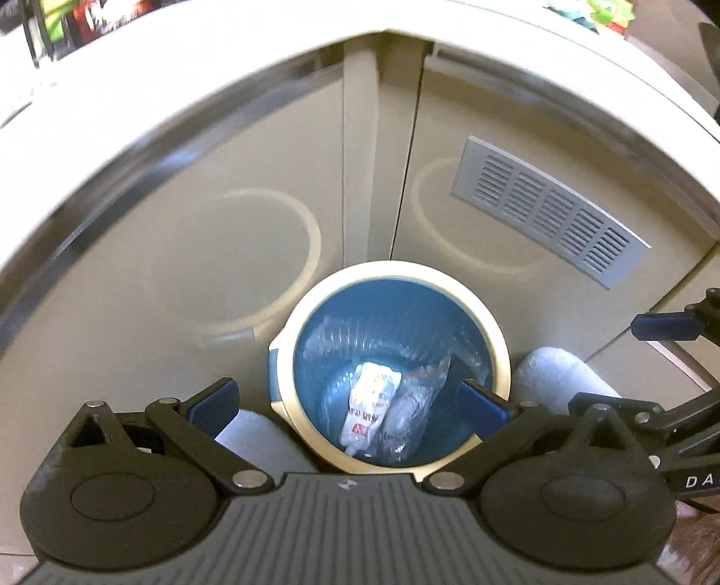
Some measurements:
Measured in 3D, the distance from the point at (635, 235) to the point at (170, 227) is 405 mm.
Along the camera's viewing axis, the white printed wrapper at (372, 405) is 600 mm out.
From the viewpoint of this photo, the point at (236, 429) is 319 mm away.
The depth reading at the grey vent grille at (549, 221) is 308 mm.
